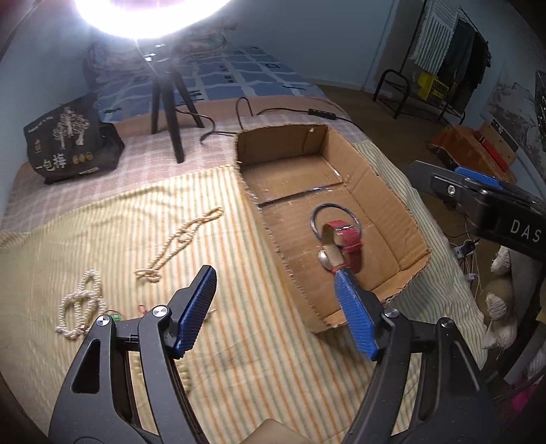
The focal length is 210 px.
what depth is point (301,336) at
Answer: Roughly 19.3cm.
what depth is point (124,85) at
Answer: Roughly 57.5cm.
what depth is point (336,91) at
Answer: Roughly 157.7cm.
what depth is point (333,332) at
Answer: Roughly 19.8cm.
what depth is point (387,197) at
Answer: Roughly 25.7cm.
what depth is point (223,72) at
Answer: Roughly 67.2cm.
